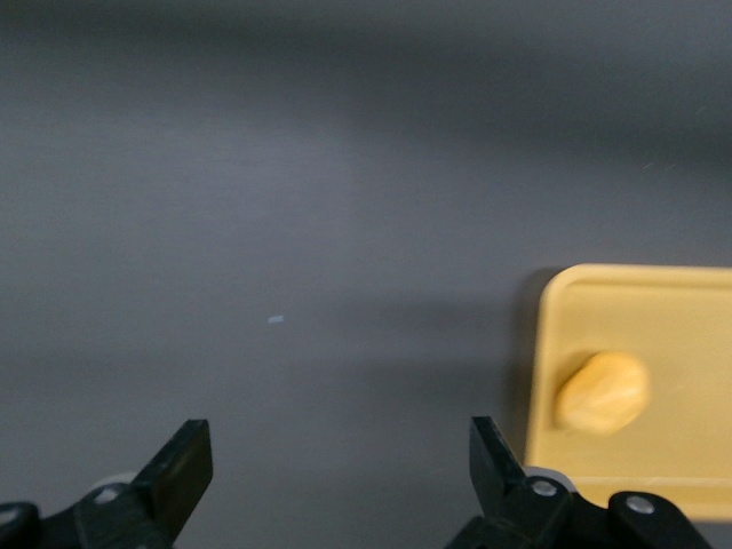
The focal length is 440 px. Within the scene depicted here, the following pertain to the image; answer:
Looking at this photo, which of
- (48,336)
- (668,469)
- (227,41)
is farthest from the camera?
(668,469)

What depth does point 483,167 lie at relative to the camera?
439 millimetres

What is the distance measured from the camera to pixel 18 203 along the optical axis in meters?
0.428

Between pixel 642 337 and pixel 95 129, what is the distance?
58.8 cm

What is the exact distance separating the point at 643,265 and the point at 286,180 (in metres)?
0.375

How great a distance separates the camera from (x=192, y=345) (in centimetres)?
45.2

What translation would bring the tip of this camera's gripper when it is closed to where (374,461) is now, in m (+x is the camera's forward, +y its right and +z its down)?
(0.310, 0.016, 0.133)

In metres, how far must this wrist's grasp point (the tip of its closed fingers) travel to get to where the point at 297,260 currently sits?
0.298

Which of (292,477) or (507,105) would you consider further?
(292,477)

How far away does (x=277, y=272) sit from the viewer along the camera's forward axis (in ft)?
1.461

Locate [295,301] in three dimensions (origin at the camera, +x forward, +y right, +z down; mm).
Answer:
(450, -75, 22)

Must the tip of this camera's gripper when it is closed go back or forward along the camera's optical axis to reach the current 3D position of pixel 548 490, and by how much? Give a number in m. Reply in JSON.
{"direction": "back", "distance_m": 0.061}

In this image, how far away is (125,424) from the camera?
0.460 m

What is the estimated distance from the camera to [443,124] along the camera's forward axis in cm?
43.2

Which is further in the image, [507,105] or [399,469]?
[399,469]

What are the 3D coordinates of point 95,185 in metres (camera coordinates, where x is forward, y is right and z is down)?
(0.428, -0.267, -0.091)

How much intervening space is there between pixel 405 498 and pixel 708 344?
1.190ft

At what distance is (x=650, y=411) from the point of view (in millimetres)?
473

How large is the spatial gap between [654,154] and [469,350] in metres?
0.272

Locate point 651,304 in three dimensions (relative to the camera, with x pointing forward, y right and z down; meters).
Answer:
(0.459, 0.294, 0.027)

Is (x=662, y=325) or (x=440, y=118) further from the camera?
(x=662, y=325)

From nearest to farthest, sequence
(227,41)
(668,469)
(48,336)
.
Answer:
(227,41), (48,336), (668,469)

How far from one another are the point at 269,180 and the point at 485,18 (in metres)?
0.259

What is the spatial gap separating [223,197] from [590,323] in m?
0.395

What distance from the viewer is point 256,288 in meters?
0.447

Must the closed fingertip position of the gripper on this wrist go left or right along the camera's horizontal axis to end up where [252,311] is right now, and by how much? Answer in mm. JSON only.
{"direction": "left", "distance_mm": 109}

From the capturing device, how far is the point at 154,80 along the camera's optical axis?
0.418 meters
